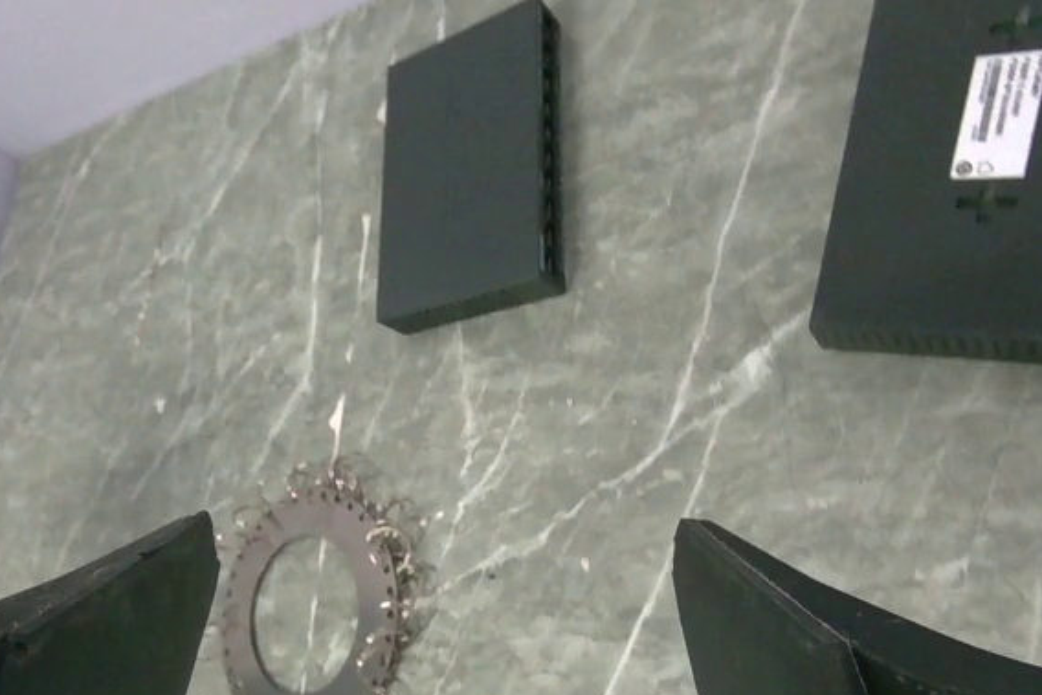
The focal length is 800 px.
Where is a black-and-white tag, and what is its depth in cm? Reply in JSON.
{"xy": [1008, 81], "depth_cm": 27.0}
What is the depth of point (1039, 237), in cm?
25.5
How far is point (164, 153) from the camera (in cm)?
63.3
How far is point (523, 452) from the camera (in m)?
0.379
